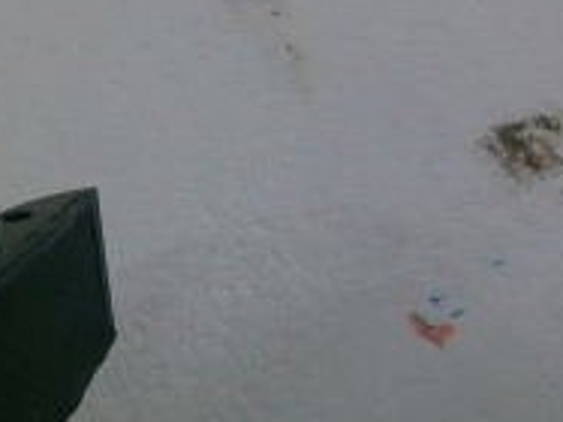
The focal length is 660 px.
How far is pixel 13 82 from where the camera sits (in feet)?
0.551

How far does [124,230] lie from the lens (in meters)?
0.145

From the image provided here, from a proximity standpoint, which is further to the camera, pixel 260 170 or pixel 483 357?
pixel 260 170

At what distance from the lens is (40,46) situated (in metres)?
0.174

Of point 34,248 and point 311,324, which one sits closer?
point 34,248

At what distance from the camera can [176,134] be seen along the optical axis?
0.159 meters

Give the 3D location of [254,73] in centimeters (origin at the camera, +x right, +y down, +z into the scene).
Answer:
(-0.7, -3.5, 16.9)

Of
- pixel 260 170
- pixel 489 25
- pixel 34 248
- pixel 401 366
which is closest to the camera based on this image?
pixel 34 248

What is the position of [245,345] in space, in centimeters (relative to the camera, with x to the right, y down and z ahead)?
(-0.7, 2.6, 13.1)

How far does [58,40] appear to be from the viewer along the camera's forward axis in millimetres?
175

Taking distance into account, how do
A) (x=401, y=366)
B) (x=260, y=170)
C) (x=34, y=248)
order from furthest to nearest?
(x=260, y=170)
(x=401, y=366)
(x=34, y=248)

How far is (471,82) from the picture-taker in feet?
0.545

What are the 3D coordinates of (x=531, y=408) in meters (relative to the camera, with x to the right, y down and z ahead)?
(0.048, 0.038, 0.122)

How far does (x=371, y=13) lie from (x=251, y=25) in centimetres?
3.4

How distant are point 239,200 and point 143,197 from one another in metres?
0.021

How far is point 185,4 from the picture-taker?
183 millimetres

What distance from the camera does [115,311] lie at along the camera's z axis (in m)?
0.135

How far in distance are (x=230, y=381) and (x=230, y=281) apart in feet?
0.068

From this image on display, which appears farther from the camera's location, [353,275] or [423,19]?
[423,19]

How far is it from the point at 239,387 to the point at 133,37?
0.098m

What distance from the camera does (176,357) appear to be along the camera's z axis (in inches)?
5.12

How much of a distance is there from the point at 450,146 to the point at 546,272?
0.125ft
